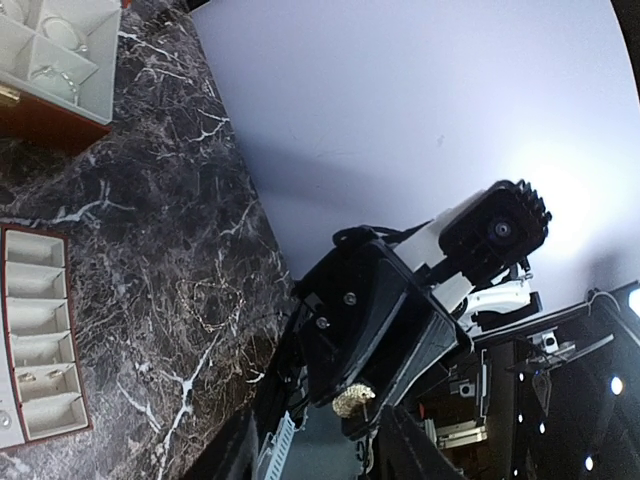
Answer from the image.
How far off is the cream-lined tray seen at 45,405 from the hand's fingertips?
0.219 meters.

